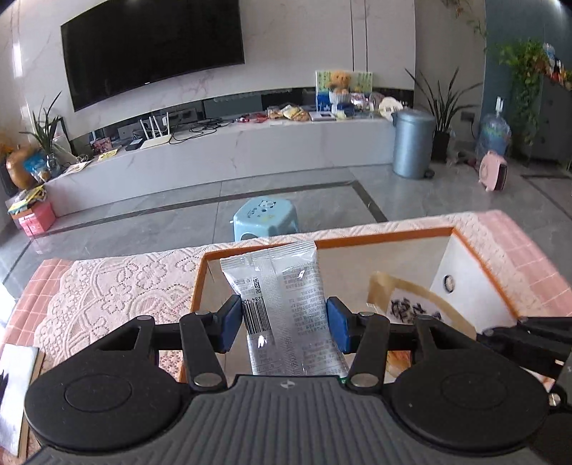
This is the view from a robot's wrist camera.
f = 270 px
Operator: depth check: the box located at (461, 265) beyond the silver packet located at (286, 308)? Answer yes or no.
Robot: yes
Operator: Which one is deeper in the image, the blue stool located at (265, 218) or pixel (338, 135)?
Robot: I think pixel (338, 135).
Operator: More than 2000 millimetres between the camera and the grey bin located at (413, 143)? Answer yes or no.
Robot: no
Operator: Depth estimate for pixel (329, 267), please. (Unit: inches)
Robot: Depth: 11.5 inches.
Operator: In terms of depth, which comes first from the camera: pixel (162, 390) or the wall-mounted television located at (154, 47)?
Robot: Pixel (162, 390), I think.
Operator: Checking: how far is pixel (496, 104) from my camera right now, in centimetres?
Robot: Roughly 151.4 centimetres.
